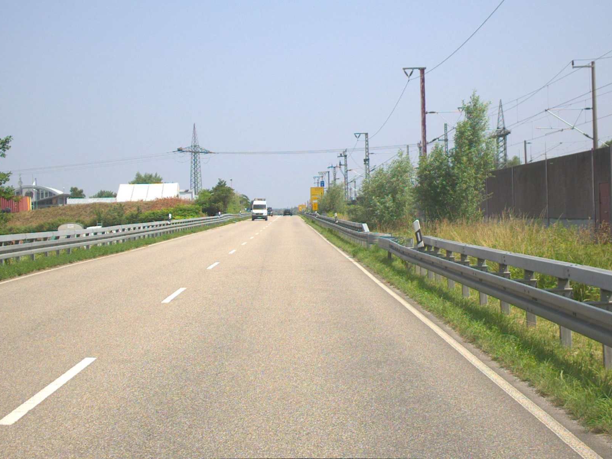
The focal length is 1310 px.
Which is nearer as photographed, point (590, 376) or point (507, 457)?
point (507, 457)

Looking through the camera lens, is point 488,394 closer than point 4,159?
Yes

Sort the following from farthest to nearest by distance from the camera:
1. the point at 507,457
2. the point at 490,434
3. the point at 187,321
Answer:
1. the point at 187,321
2. the point at 490,434
3. the point at 507,457

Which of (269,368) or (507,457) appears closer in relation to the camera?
(507,457)

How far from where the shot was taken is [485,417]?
9.69 metres

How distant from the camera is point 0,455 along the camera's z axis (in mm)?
8179

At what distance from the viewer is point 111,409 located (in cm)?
1002

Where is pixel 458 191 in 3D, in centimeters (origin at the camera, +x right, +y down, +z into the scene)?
(598, -150, 5149)

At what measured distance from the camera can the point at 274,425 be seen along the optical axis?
30.5 ft

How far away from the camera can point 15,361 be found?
13125 millimetres

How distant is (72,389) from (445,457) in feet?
13.6

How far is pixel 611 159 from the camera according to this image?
40.9 meters

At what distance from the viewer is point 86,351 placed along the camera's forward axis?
45.9 feet

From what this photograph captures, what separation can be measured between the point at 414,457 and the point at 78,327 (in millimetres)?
9466

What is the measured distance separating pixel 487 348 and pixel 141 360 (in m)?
3.84

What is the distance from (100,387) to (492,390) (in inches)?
132

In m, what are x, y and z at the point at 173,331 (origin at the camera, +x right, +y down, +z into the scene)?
(-1.66, 1.26, 16.41)

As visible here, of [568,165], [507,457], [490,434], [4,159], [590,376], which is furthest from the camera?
[568,165]

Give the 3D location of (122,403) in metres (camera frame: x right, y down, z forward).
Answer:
(-1.46, 1.37, 10.39)

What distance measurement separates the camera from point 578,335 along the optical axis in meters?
14.5

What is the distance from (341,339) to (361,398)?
4.74m

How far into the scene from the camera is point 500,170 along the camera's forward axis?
52.4 m

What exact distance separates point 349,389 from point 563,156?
126 ft
